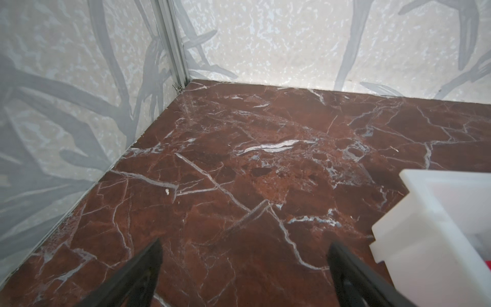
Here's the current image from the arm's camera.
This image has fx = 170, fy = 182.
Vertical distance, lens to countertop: 7 inches
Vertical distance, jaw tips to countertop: 3 inches
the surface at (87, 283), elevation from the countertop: 0 inches
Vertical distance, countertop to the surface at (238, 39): 3 inches
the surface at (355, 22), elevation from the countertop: 4 inches
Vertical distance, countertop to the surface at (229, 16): 4 inches
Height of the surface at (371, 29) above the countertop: 4 inches
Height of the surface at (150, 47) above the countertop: 3 inches
